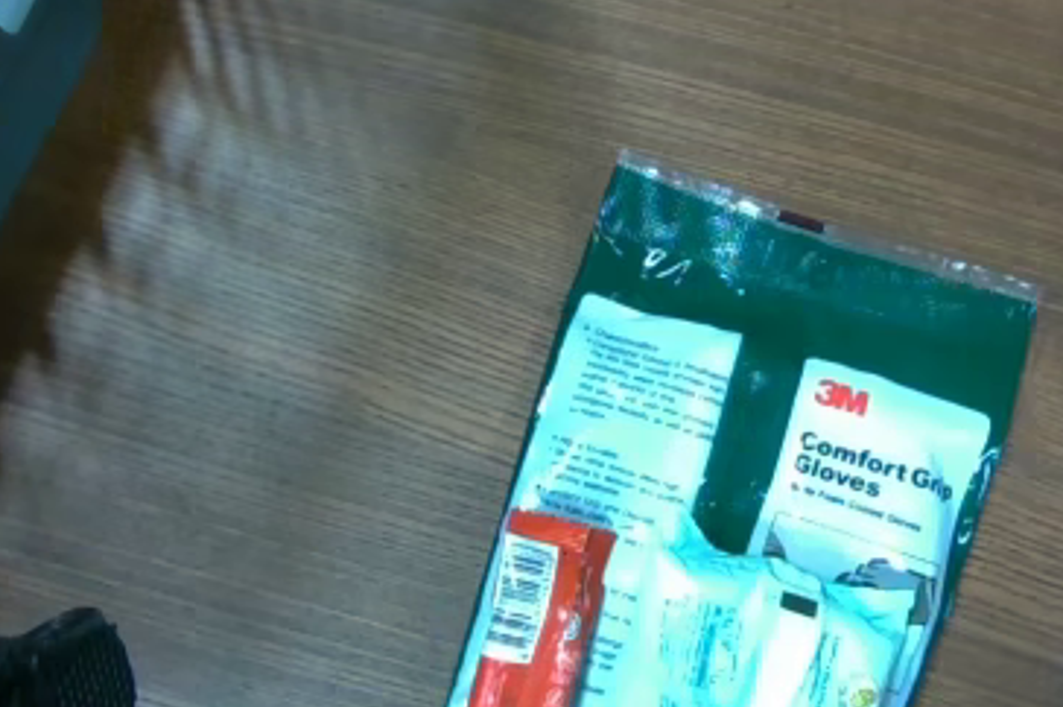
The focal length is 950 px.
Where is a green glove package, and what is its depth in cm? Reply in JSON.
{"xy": [784, 387], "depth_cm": 29.6}
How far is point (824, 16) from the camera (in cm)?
32.3
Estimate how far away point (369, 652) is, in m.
0.281
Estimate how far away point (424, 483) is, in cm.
29.0
